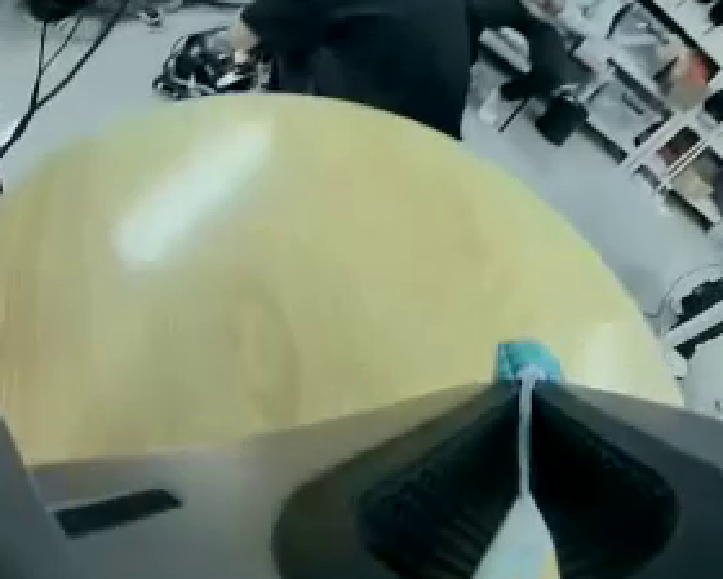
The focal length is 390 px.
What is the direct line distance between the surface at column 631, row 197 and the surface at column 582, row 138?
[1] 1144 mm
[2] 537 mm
2

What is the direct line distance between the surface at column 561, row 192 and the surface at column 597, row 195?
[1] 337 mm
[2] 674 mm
1

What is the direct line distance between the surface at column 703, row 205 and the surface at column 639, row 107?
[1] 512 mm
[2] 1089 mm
2

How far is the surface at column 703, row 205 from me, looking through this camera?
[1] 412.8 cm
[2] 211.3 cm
2

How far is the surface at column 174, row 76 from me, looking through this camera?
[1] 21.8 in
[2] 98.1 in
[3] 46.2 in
3

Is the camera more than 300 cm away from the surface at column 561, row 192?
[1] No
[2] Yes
1

